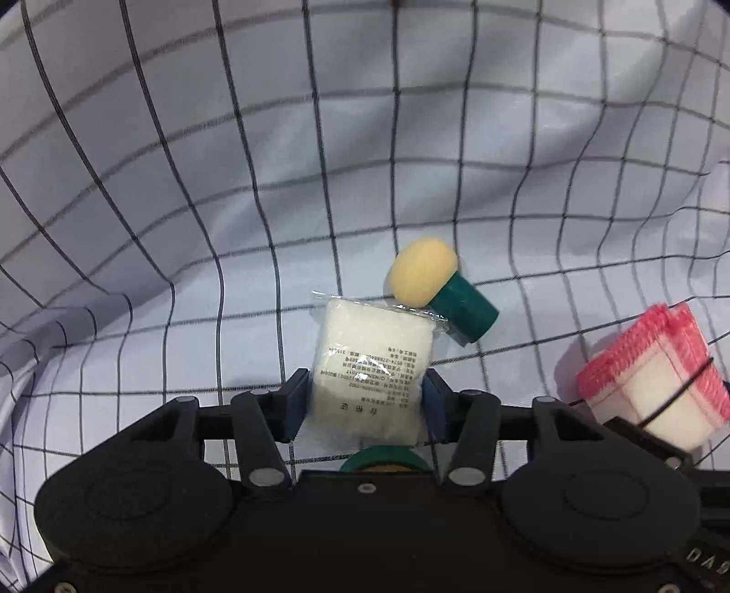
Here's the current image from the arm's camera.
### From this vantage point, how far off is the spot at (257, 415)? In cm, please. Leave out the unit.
9

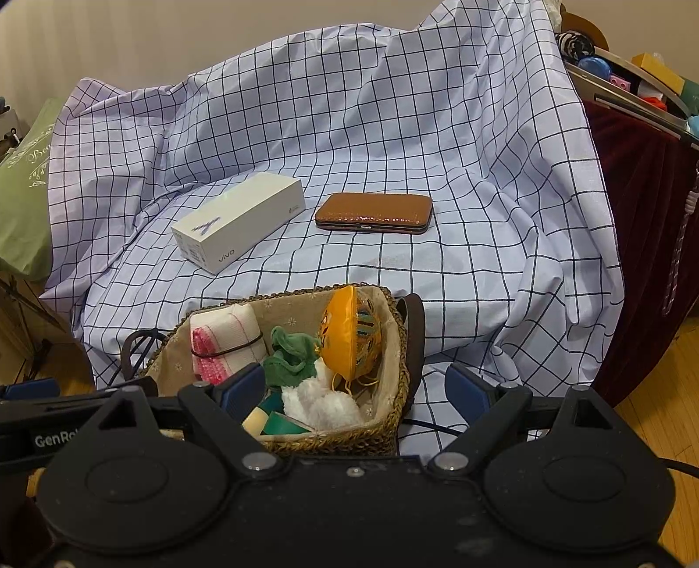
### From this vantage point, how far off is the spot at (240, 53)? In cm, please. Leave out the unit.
54

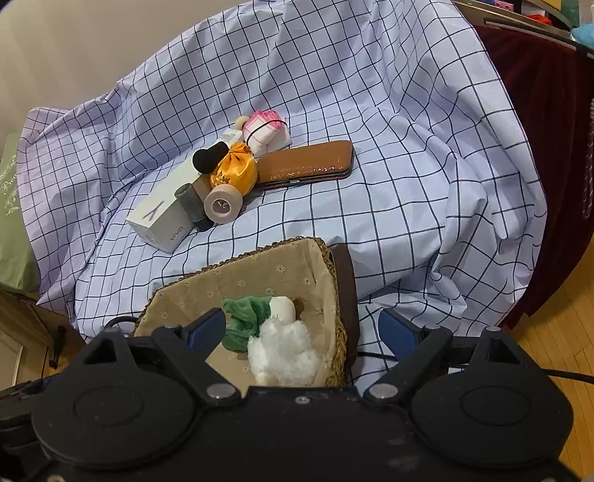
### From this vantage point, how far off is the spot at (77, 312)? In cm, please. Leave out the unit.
38

